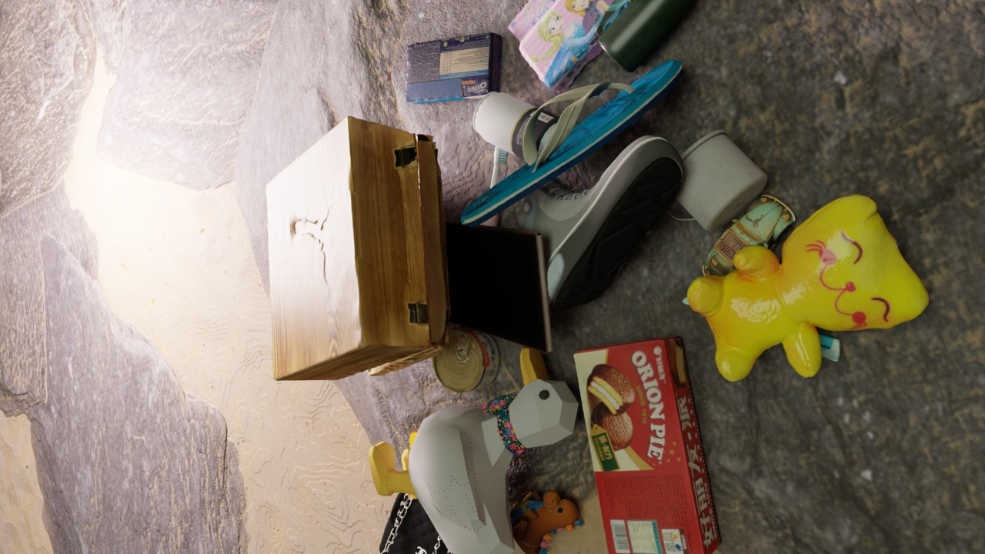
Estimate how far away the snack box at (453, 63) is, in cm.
96.2
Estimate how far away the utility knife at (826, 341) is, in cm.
74.0
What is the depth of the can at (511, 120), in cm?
87.8
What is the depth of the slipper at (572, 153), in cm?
76.8
